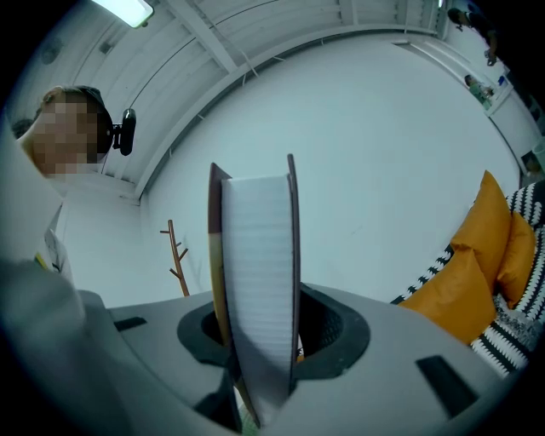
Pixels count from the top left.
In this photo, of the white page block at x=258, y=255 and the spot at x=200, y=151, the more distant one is the spot at x=200, y=151.
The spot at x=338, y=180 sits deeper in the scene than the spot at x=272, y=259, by 477 mm.
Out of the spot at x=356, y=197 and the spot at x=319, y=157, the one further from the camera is the spot at x=319, y=157.
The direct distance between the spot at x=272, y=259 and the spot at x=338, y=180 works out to 593 mm.
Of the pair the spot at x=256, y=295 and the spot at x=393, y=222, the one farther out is the spot at x=393, y=222.
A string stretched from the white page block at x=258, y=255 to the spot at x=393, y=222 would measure 634 mm.
